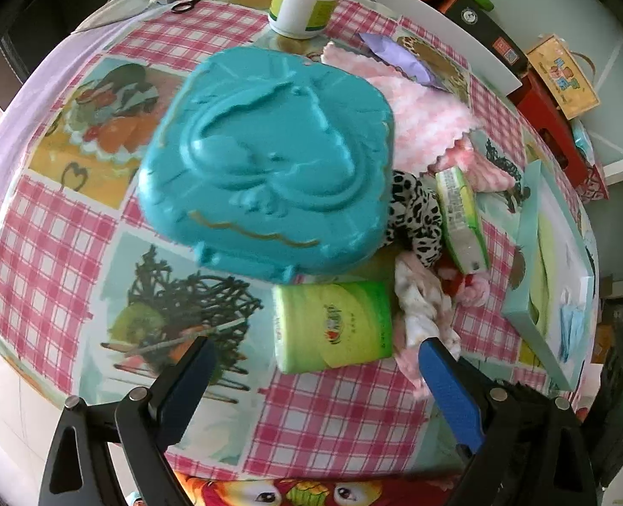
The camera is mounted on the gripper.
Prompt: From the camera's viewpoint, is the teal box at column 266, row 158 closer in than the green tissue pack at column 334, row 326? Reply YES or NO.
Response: YES

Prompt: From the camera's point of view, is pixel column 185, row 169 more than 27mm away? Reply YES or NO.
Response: YES

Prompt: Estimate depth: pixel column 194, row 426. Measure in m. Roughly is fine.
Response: Seen from the camera, pixel column 194, row 426 lies at a depth of 0.12m.

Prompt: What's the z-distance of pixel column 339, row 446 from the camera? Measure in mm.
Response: Pixel column 339, row 446 has a depth from the camera of 135mm.

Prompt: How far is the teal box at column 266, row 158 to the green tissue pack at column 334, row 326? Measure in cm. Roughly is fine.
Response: Going straight from the teal box at column 266, row 158 to the green tissue pack at column 334, row 326 covers 9cm.

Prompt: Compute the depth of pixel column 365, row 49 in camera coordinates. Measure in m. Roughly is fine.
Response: The range from the camera to pixel column 365, row 49 is 0.21m.

